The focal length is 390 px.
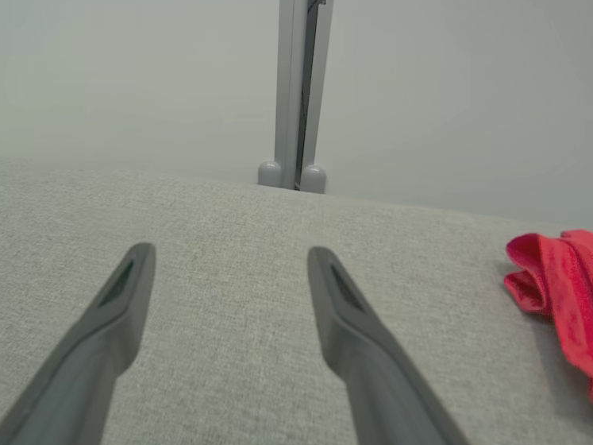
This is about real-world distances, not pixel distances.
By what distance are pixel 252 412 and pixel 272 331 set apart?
45 mm

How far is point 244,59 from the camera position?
545mm

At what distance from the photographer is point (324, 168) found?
0.628 meters

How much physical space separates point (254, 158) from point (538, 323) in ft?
1.561

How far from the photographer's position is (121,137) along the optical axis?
2.119 ft

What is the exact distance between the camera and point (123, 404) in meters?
0.159

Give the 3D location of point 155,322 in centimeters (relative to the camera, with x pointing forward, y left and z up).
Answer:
(19.7, 7.5, -5.3)

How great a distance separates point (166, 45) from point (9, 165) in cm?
29.4

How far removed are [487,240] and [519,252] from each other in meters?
0.049

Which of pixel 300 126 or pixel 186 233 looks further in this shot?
pixel 300 126

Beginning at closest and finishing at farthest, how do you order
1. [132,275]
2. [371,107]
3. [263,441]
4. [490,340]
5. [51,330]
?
[132,275]
[263,441]
[51,330]
[490,340]
[371,107]

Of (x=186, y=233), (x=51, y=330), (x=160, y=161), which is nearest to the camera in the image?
(x=51, y=330)

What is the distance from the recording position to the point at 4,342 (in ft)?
0.576

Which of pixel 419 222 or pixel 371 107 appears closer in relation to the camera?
pixel 419 222

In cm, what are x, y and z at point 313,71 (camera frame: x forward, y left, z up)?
(54.6, -2.0, 20.8)

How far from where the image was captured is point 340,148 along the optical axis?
60.3 centimetres

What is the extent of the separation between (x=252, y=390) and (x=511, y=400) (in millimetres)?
117

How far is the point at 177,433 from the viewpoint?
153 mm

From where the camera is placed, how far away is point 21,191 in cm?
30.6

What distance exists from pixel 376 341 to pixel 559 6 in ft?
1.771

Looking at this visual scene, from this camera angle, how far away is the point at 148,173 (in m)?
0.363

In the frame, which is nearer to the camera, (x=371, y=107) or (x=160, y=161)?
(x=371, y=107)

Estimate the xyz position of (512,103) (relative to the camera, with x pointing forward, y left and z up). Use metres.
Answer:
(0.531, -0.266, 0.149)
